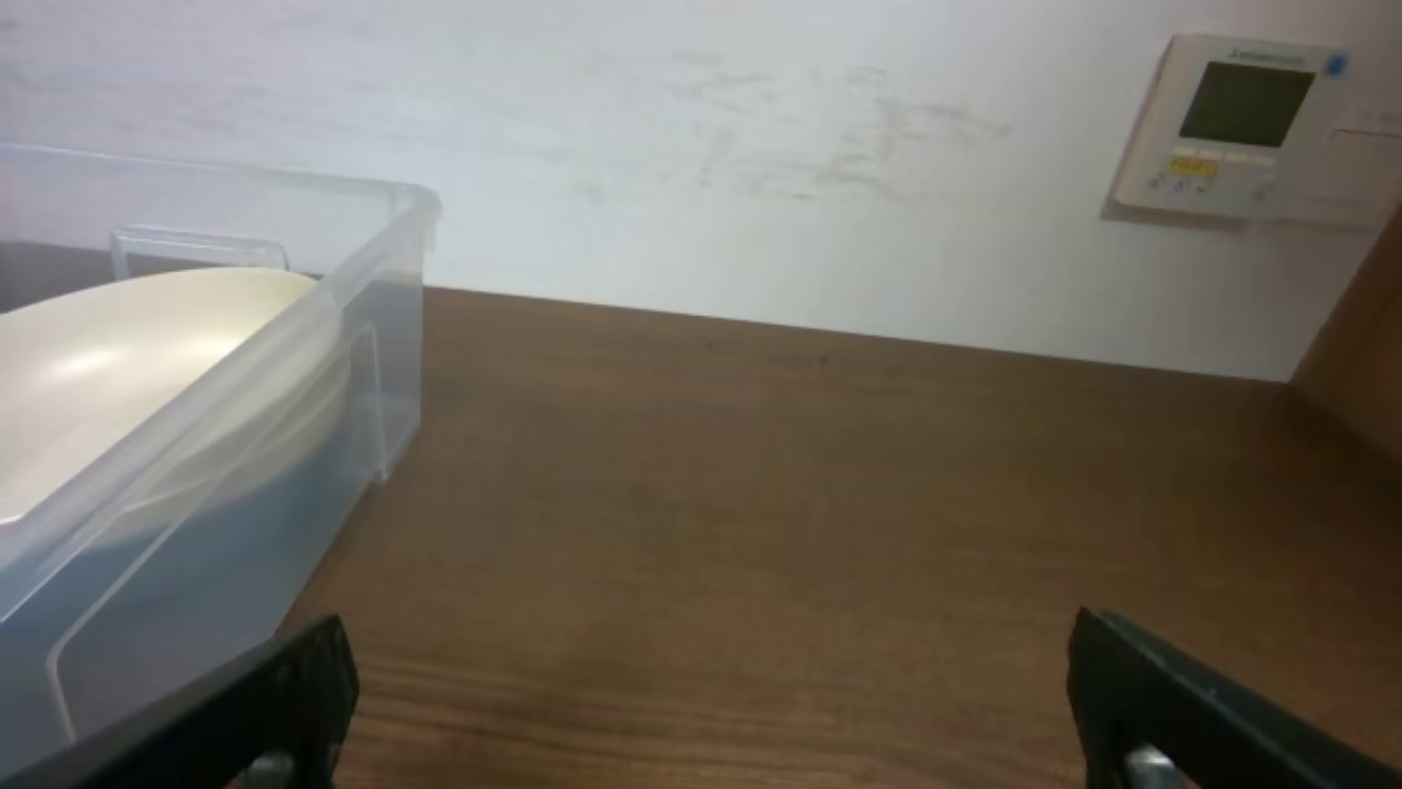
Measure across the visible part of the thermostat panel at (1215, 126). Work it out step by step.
Physical size: about 14.2 cm
Opposite edges: (1140, 119), (1325, 137)
Apparent size = sqrt((1325 - 1140)^2 + (137 - 119)^2) = 186 px
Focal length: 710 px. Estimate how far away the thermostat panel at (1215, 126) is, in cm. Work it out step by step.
Depth = focal length * physical size / apparent size = 710 * 14.2 / 186 = 54.2 cm
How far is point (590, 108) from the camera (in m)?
0.551
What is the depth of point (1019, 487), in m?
0.448
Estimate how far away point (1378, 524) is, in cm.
45.7
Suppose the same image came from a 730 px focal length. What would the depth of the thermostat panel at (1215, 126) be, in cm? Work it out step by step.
Depth = focal length * physical size / apparent size = 730 * 14.2 / 186 = 55.7 cm
